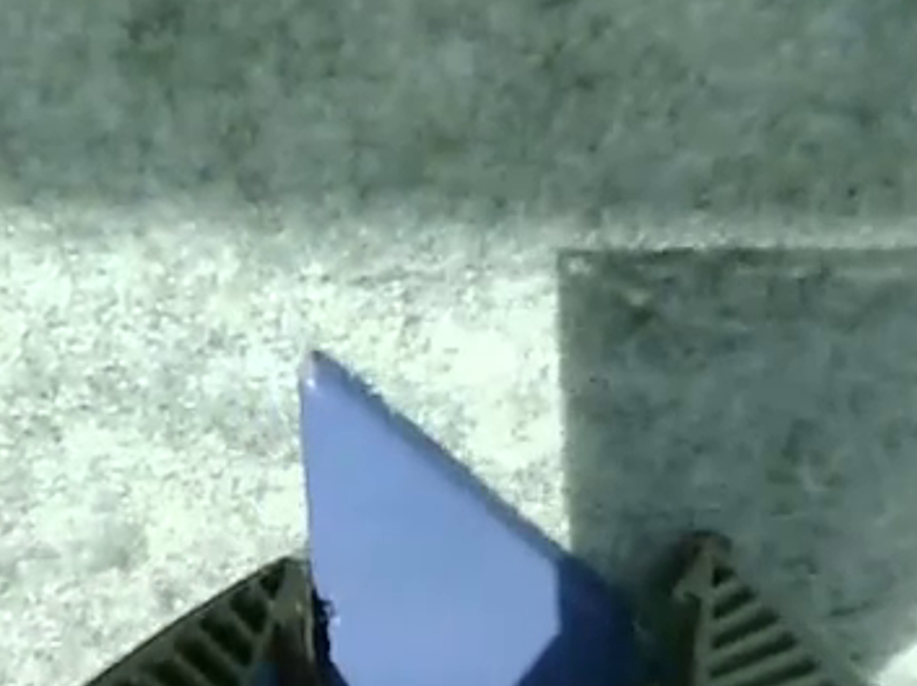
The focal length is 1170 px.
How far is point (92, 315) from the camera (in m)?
0.106
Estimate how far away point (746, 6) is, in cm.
9.5
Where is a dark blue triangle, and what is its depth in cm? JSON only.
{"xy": [427, 598], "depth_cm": 11.4}
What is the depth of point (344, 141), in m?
0.100
